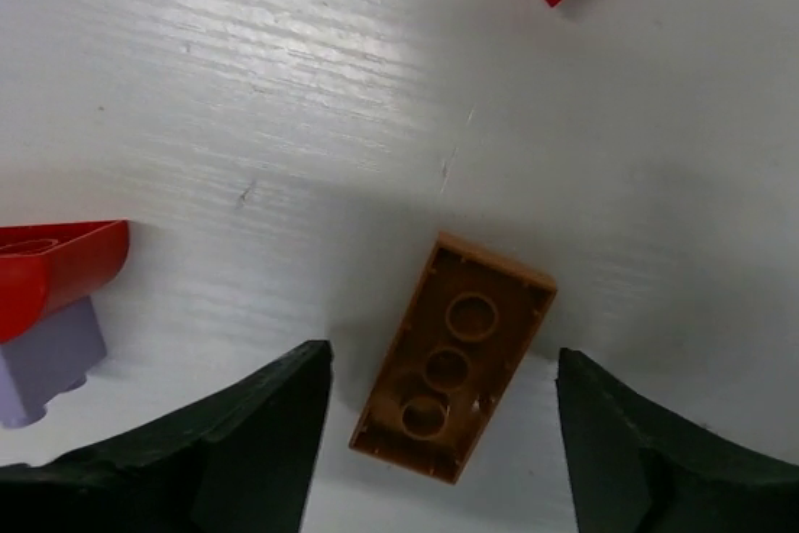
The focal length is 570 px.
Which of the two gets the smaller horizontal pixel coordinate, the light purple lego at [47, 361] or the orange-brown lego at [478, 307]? The light purple lego.
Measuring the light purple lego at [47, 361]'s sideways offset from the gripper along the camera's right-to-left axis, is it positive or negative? Positive.
